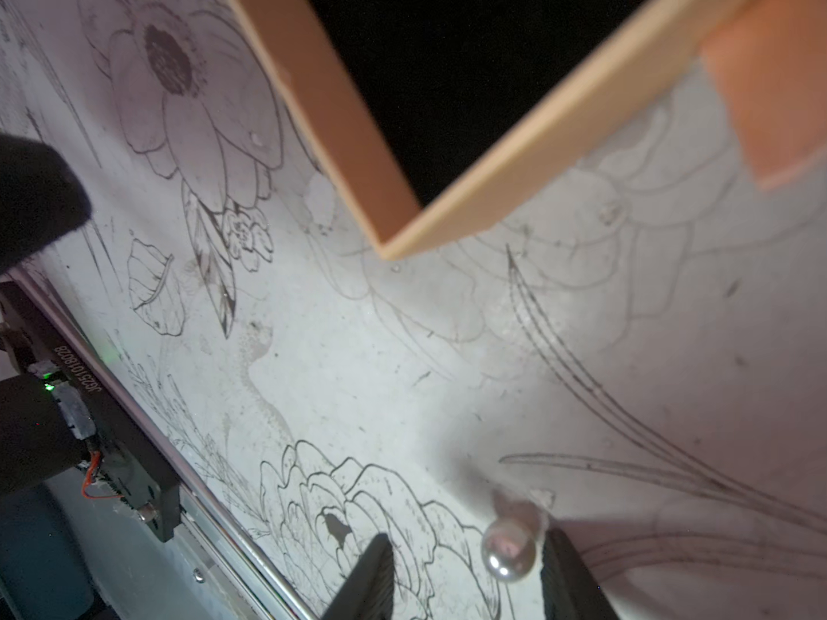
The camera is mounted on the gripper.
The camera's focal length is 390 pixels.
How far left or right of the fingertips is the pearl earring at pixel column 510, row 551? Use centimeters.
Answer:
1.0 centimeters right
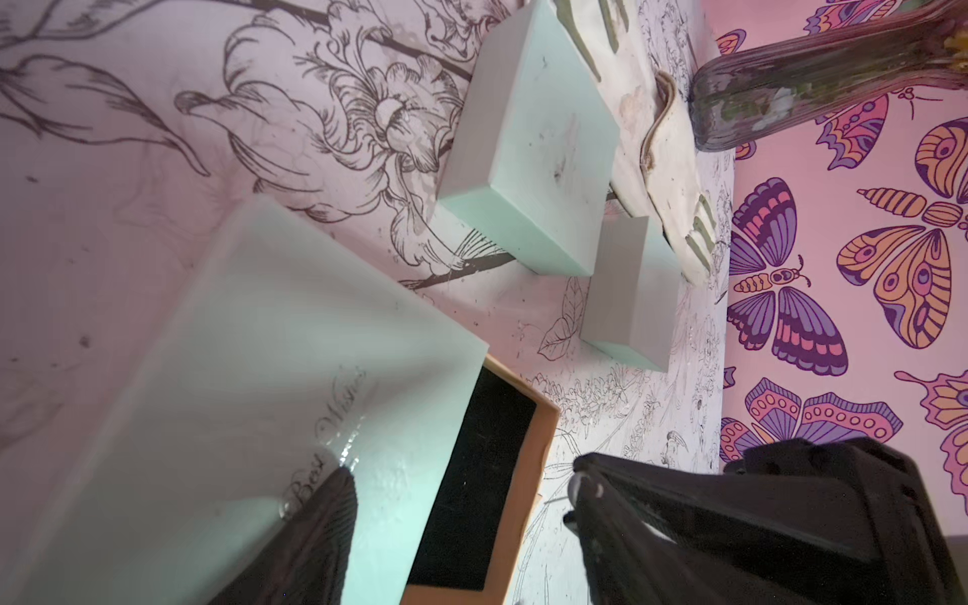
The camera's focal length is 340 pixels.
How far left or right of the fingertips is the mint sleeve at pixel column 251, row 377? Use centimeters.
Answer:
5.1 centimeters left
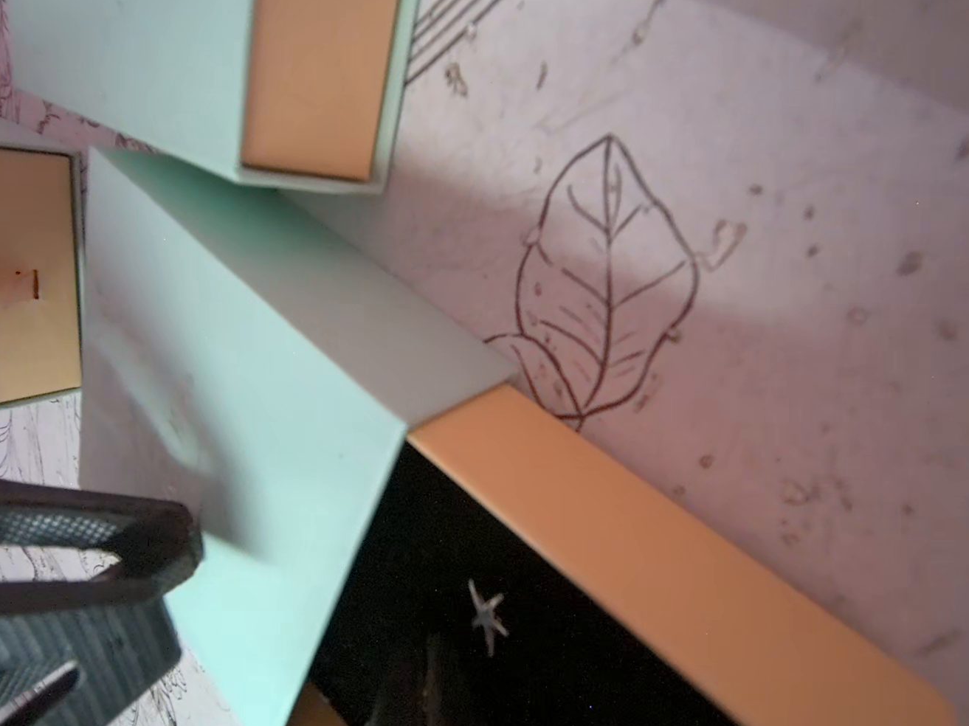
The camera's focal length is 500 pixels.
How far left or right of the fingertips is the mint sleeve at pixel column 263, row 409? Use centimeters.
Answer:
2.8 centimeters left
